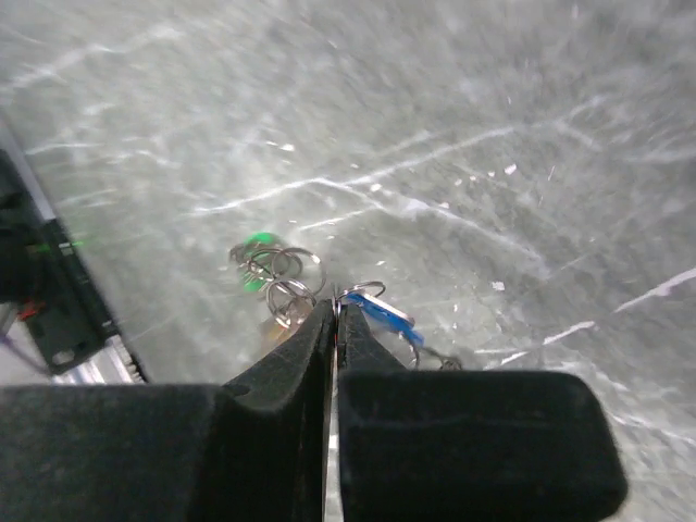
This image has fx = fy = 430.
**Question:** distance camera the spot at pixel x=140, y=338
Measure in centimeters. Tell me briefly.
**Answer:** 35.3 centimeters or so.

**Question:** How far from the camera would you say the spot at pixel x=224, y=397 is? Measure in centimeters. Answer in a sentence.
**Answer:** It's roughly 3.5 centimeters from the lens.

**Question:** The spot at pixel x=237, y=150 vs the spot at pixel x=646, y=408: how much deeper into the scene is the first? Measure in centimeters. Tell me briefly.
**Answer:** 5.7 centimeters farther.

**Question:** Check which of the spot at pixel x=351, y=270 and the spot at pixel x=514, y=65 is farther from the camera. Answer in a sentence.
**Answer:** The farther one is the spot at pixel x=351, y=270.

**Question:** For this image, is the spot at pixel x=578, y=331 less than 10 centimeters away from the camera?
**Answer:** no

